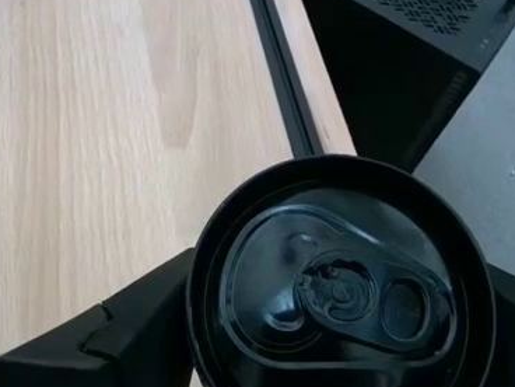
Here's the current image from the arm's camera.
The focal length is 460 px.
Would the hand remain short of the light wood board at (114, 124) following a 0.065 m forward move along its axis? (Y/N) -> Y
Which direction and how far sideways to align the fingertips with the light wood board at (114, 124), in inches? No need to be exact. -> left: 4 in
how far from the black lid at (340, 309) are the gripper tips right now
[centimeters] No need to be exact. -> 4 cm
